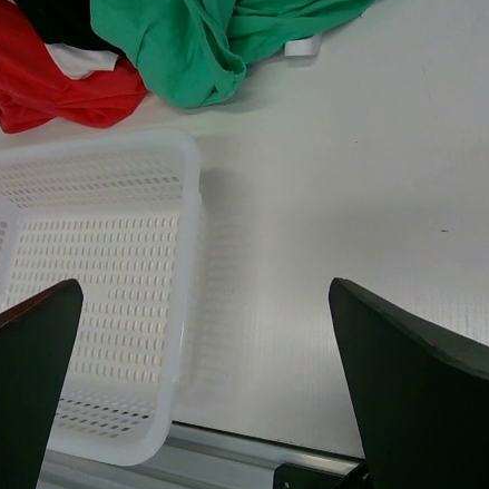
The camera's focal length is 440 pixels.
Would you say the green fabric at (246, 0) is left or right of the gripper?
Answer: right
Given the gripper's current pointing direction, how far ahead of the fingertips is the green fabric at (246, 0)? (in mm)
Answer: 377 millimeters
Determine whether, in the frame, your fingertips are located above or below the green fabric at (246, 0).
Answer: below
